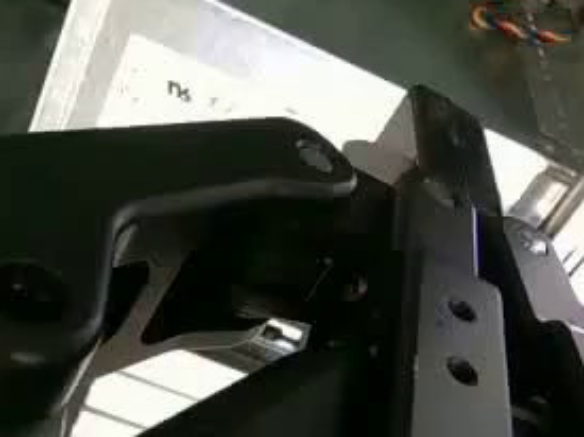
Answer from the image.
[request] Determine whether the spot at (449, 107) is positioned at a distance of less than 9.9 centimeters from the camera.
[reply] no
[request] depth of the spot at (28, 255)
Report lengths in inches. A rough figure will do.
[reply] around 3 inches
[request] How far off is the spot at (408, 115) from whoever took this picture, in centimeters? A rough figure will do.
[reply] around 15 centimeters
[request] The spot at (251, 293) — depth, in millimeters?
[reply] around 109 millimeters
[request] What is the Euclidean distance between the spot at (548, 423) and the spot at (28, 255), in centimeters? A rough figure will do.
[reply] around 6 centimeters
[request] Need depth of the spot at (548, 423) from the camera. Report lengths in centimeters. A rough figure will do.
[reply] around 9 centimeters
